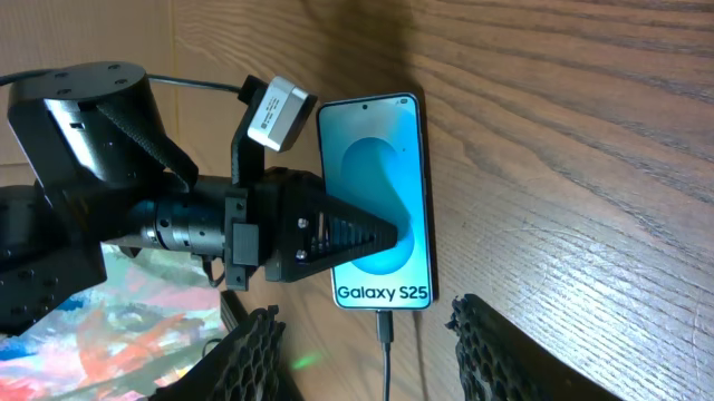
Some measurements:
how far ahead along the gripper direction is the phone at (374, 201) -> 149 mm in the pointing direction.
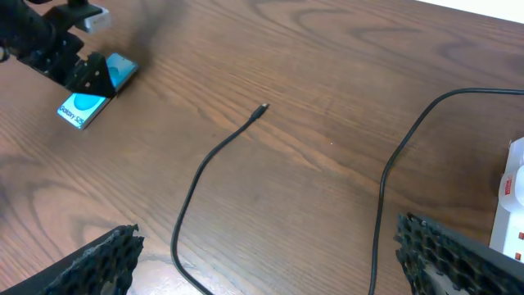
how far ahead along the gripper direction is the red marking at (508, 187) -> 163 mm in the pointing direction.
